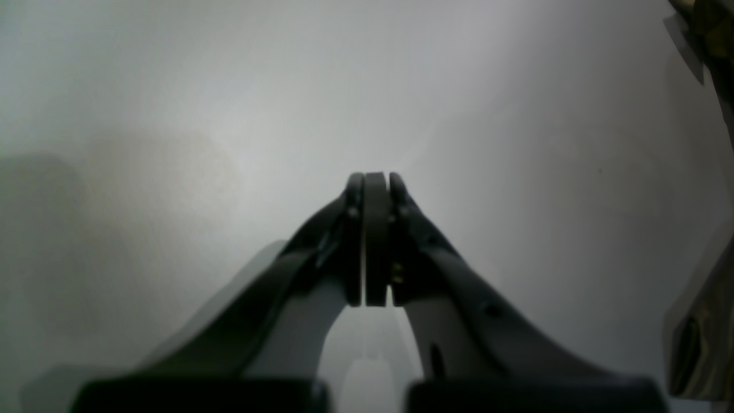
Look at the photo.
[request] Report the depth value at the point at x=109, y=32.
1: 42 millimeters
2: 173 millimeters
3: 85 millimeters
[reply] 2
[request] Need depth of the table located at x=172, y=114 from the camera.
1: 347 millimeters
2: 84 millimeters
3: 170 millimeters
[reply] 3
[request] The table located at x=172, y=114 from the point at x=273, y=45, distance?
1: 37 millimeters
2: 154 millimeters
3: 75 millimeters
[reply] 3
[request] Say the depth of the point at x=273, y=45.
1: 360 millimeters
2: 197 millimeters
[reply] 2
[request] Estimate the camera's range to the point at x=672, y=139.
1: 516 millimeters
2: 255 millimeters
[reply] 2
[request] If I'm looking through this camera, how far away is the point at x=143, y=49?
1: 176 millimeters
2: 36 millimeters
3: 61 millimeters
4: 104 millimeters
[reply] 1
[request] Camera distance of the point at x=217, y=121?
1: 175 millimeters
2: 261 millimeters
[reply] 1
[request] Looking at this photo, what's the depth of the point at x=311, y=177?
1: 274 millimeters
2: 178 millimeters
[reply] 2
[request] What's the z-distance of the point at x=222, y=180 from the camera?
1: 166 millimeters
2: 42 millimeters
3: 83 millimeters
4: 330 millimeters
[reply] 1
